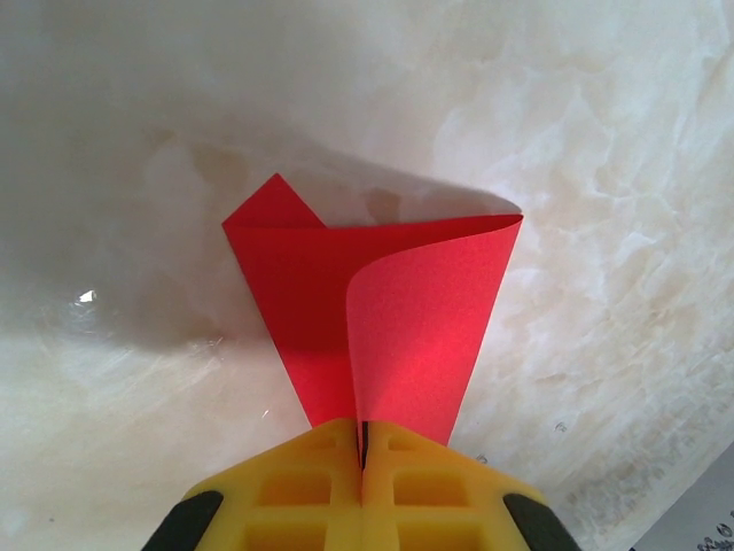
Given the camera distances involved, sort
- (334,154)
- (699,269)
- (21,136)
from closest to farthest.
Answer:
(21,136)
(334,154)
(699,269)

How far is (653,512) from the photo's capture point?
48.8 centimetres

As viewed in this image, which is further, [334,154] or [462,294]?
[462,294]

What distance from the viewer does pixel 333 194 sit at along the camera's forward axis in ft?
0.304

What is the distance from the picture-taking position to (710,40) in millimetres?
123

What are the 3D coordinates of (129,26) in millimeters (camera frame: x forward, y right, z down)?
(63, -32, -36)

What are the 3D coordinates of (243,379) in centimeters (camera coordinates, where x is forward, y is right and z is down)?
(10.7, -2.7, 2.4)

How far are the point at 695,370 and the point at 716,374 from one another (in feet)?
0.167

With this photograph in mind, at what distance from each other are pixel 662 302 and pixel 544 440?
3.33 inches

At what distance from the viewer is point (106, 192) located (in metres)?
0.072

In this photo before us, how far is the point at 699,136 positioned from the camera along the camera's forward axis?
14.6cm

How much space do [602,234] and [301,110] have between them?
115 mm

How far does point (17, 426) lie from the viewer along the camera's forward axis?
0.086 meters

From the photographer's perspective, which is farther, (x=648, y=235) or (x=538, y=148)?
(x=648, y=235)

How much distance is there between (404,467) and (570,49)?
0.318 feet

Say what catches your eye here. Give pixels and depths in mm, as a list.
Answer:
- paper (396, 310): 115 mm

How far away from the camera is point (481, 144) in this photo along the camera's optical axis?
0.341 feet

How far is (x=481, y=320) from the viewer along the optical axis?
137 millimetres
